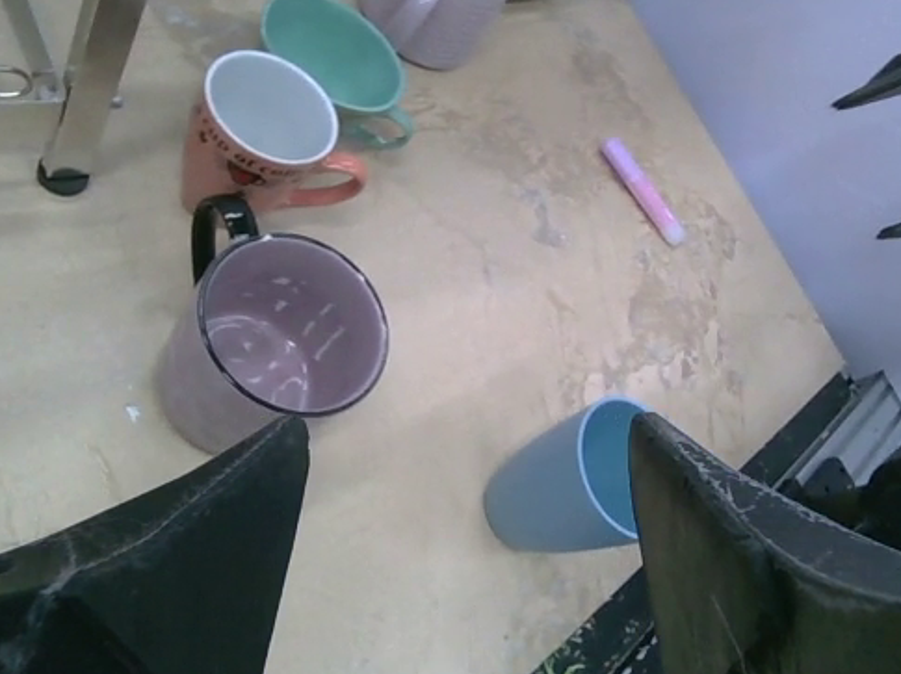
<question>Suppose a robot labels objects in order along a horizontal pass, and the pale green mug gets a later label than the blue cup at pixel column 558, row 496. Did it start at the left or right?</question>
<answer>right</answer>
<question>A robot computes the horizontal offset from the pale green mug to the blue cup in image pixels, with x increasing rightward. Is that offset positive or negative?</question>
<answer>positive</answer>
